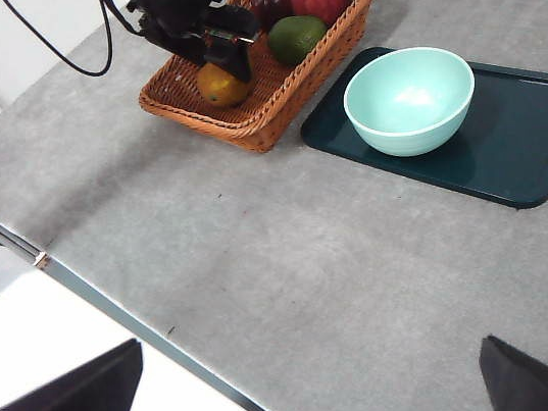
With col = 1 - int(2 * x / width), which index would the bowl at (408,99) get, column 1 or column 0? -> column 0
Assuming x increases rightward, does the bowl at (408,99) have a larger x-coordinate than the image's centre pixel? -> yes
